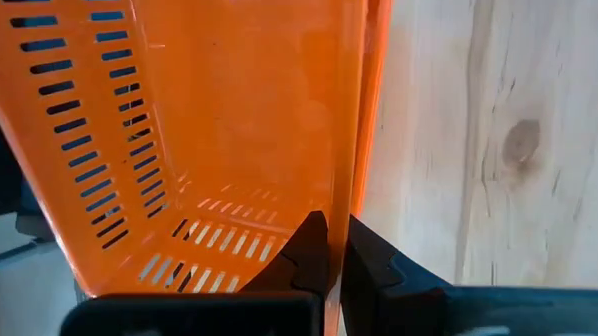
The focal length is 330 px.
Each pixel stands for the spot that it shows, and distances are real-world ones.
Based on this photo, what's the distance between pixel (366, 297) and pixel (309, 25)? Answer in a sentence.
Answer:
The 3D distance between pixel (366, 297) and pixel (309, 25) comes to 13.8 cm.
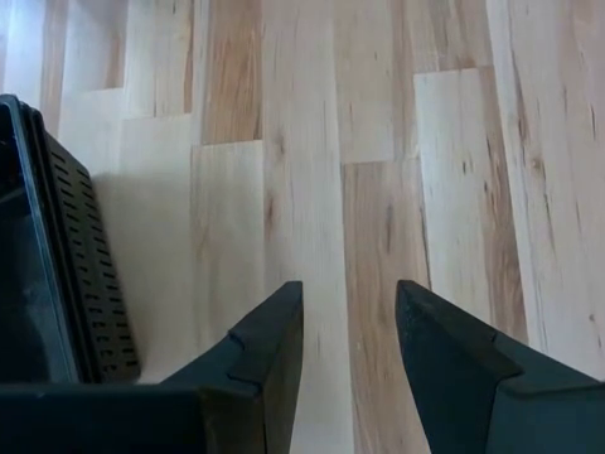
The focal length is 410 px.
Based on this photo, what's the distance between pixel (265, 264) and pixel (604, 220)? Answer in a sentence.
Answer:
The 3D distance between pixel (265, 264) and pixel (604, 220) comes to 17.2 cm.
